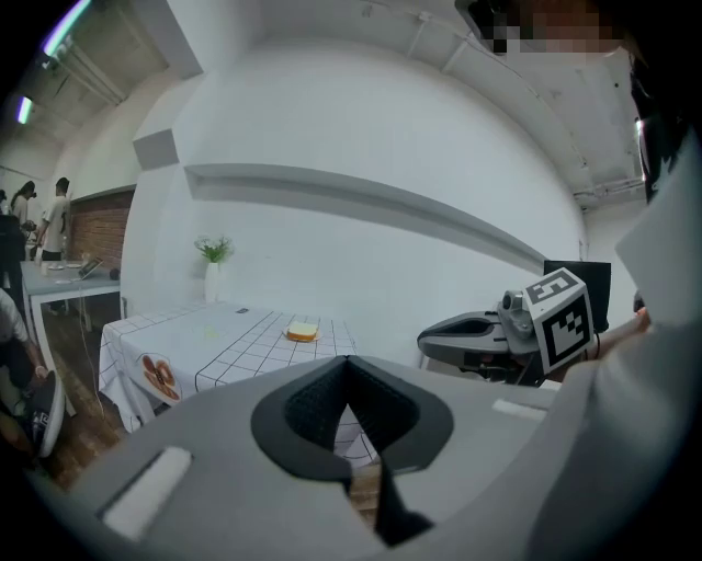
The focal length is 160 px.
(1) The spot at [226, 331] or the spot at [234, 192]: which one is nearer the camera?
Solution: Measured from the camera, the closer of the spot at [226, 331] and the spot at [234, 192] is the spot at [226, 331].
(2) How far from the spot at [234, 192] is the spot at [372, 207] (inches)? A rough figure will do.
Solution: In the real scene, the spot at [372, 207] and the spot at [234, 192] are separated by 21in, point to point.
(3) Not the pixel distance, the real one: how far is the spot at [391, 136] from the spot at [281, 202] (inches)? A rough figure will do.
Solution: The spot at [391, 136] and the spot at [281, 202] are 19in apart.
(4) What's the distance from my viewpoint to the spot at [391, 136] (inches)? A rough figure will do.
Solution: The spot at [391, 136] sits 20in from the camera.
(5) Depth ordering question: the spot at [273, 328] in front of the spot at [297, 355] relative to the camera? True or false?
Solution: False.
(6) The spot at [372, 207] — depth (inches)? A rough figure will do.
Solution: The distance from the camera to the spot at [372, 207] is 23in.
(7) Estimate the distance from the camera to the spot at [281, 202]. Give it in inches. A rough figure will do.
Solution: The estimated depth of the spot at [281, 202] from the camera is 21in.
